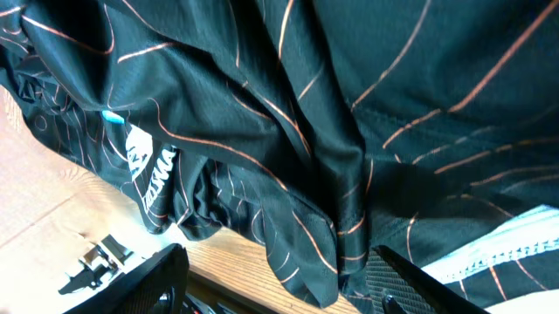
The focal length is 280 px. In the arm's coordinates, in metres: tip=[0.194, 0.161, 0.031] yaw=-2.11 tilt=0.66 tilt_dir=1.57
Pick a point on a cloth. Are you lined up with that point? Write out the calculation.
Cloth: pixel (342, 121)
Going straight down, the gripper lands at: (307, 216)
Offset right in the image ≈ 0.002 m
Offset up in the image ≈ 0.040 m
Image right, in the arm's axes = (cos(yaw), sin(yaw)) = (cos(-2.11), sin(-2.11)) = (-0.513, -0.858)
Image up, in the arm's axes = (-sin(yaw), cos(yaw)) = (0.858, -0.513)
Move = offset right × image right + offset up × image up = 0.002 × (-0.513, -0.858) + 0.040 × (0.858, -0.513) = (0.033, -0.022) m
Goal = tip + move = (0.194, 0.161) + (0.033, -0.022) = (0.227, 0.139) m
Distance to move = √(0.033² + (-0.022)²) = 0.040 m
Lined up (within 0.02 m)? 0.040 ≥ 0.02, so no
